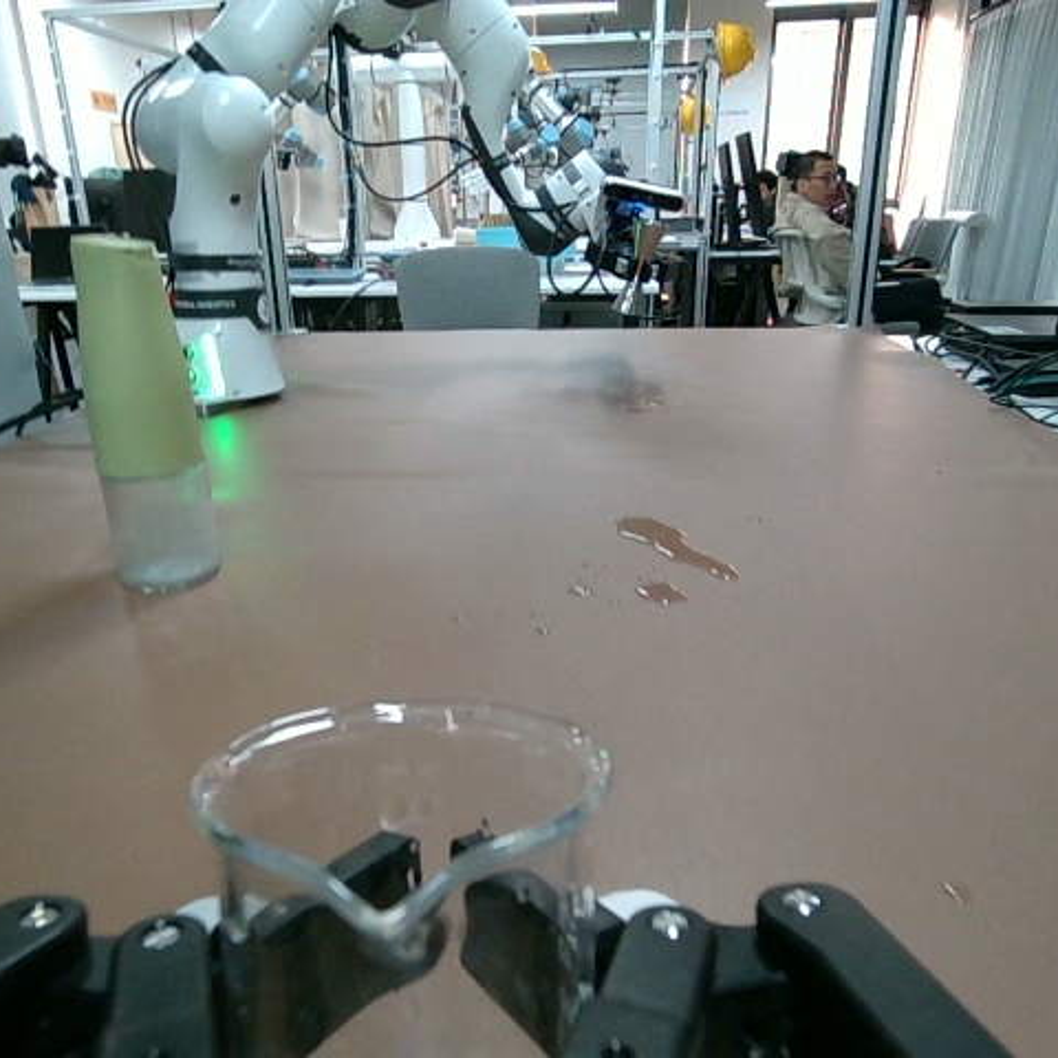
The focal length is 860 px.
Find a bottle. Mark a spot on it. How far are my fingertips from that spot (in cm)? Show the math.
Where the fingertips would meet: pixel (442, 843), depth ≈ 16.4 cm
Bottle: pixel (148, 413), depth ≈ 55.6 cm
Forward = object depth − fingertip depth = 55.6 − 16.4 = 39.2 cm
Right of the fingertips ≈ -21.8 cm
Down from the fingertips ≈ -13.8 cm
Total distance = √(forward² + right² + down²) = √(39.2² + (-21.8)² + (-13.8)²) = 46.9 cm
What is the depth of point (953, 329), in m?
1.40
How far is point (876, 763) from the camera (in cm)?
40.2
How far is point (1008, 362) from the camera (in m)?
1.21
